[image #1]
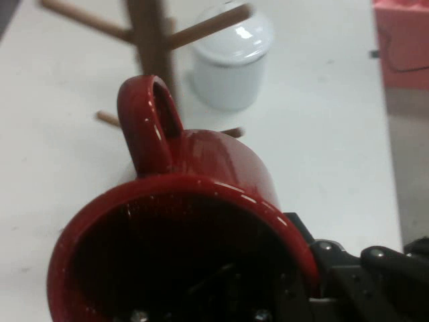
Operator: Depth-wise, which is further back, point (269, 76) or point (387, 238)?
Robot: Point (269, 76).
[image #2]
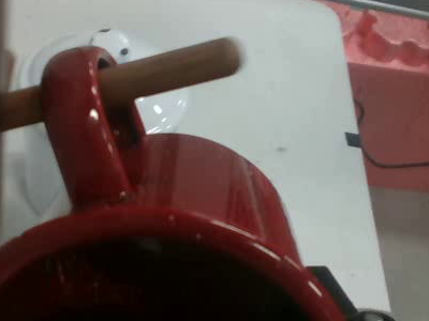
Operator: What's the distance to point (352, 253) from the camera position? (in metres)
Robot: Approximately 0.521 meters.
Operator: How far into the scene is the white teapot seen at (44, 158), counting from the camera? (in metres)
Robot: It's about 0.422 meters away.
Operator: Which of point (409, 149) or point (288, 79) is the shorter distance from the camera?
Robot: The nearer one is point (288, 79).
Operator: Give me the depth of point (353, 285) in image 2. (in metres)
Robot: It's 0.500 meters away.
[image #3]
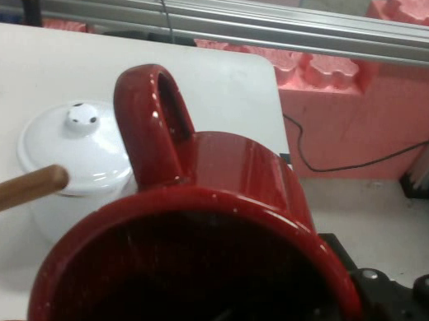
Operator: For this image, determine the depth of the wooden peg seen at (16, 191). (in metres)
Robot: It's about 0.164 meters away.
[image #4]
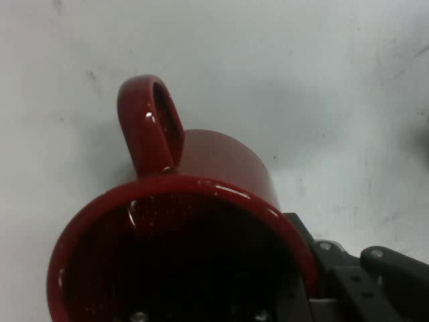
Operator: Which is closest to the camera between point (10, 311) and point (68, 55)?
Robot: Pretty sure it's point (68, 55).
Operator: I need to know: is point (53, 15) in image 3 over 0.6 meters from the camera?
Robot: Yes.
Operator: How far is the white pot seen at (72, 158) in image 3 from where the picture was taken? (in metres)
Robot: Around 0.414 meters.
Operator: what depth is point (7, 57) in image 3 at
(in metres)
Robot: It's roughly 0.672 meters from the lens.
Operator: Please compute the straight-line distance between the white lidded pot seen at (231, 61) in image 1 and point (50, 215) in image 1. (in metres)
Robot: Straight line: 0.295 meters.
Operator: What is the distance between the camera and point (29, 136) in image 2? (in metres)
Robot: Roughly 0.425 meters.
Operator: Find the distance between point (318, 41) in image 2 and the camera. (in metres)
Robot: Roughly 0.703 meters from the viewpoint.
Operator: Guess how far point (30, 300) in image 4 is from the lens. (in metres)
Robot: About 0.276 meters from the camera.
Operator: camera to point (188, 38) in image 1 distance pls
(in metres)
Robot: Roughly 0.280 meters from the viewpoint.
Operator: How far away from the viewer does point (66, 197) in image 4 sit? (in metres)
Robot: Maybe 0.259 meters.
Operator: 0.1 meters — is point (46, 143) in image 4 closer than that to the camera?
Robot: No.
